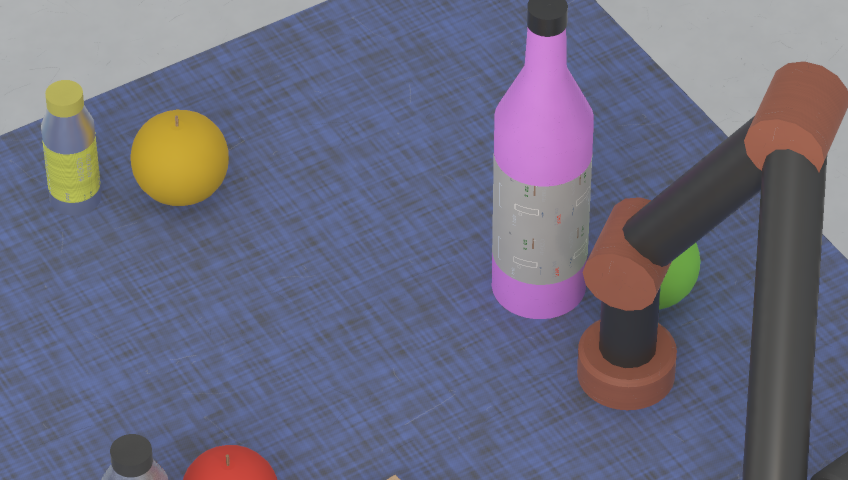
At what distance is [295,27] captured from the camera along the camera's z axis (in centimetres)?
293.2

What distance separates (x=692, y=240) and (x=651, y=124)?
0.368 m

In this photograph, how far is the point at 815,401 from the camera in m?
2.633

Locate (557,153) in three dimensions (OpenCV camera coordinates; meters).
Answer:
(0.101, -0.065, 2.562)

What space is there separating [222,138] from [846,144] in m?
1.294

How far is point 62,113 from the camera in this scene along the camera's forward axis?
2.700 meters

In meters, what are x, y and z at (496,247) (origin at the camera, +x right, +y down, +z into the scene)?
(0.057, 0.006, 2.668)

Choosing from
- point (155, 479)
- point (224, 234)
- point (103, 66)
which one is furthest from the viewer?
point (103, 66)

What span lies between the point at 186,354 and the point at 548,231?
0.995 ft

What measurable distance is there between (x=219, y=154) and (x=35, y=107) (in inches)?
47.84

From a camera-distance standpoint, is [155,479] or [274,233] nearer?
[155,479]

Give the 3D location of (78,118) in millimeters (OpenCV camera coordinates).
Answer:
(-276, -97, 2711)

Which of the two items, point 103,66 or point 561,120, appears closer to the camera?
point 561,120

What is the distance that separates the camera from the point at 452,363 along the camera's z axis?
2662 mm

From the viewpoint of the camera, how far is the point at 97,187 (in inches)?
109.09

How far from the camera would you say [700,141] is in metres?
2.833

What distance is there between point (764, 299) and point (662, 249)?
15.4 cm

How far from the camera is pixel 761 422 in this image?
7.729 feet

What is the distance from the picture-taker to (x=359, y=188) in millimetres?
2796

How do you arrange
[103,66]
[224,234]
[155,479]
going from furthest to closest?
[103,66] > [224,234] > [155,479]

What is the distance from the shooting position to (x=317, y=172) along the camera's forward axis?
9.216ft

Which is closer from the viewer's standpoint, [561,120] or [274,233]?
[561,120]

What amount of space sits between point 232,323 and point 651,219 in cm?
38.4
